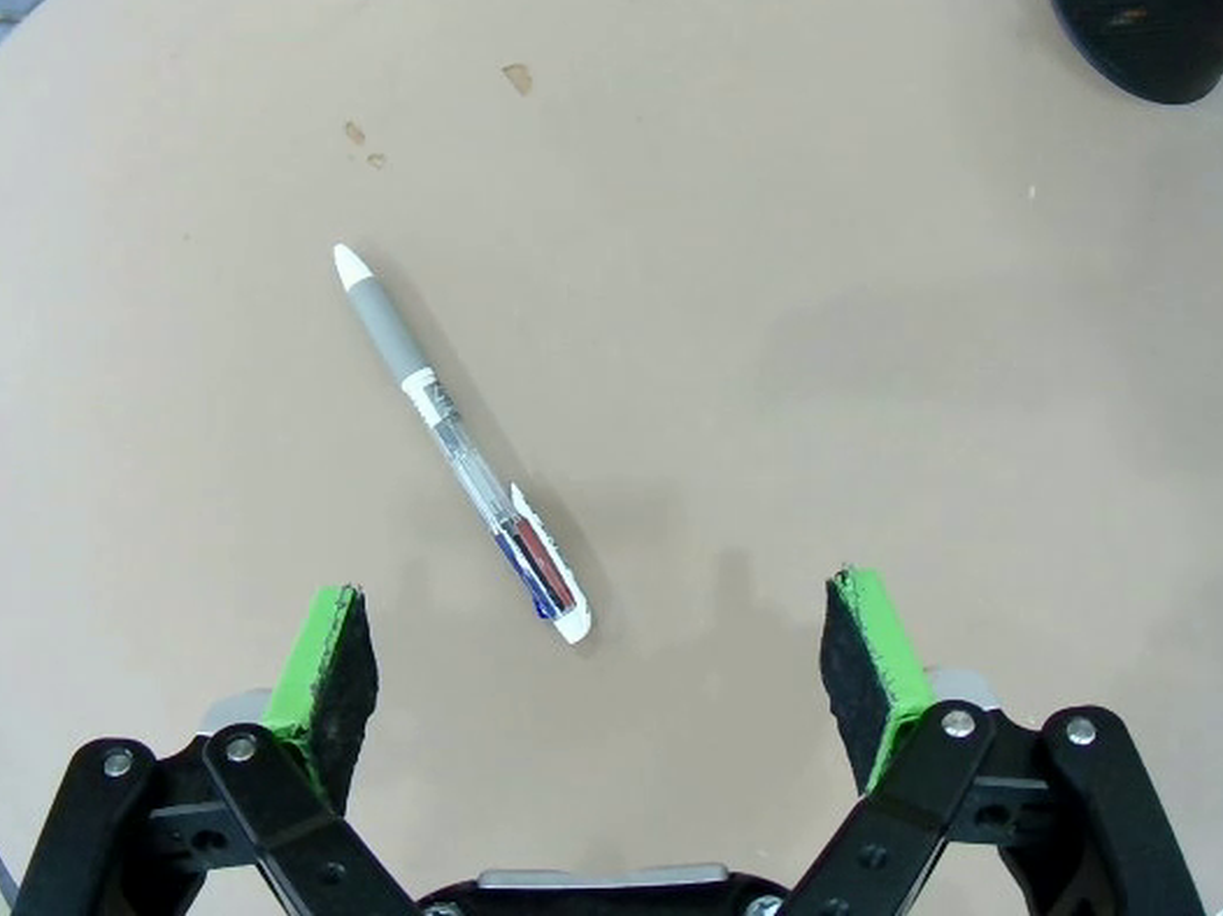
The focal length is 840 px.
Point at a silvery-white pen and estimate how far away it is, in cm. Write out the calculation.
Pixel: (456, 454)
Endpoints: (343, 244), (583, 640)
Size in the image = √((583 - 343)² + (640 - 244)²) = 463 px
True size ≈ 14.0 cm
Distance from the camera = focal length · true size / size in the image = 840 · 14.0 / 463 = 25.4 cm
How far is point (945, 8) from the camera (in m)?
0.25
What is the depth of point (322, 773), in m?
0.10
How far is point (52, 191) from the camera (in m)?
0.29
